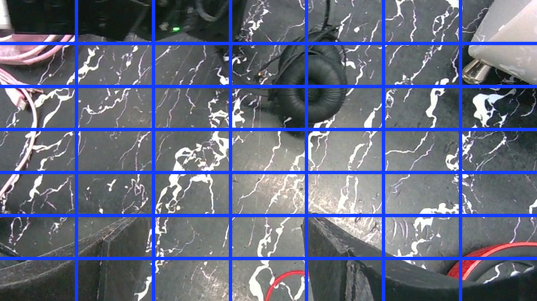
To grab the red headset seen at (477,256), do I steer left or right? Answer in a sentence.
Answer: Aligning the TCP with the red headset seen at (477,256) requires a shift to the right.
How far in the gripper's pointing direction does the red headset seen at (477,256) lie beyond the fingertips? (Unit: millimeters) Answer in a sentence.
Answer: The forward distance from the fingertips along the gripper's axis to the red headset seen at (477,256) is 57 mm.
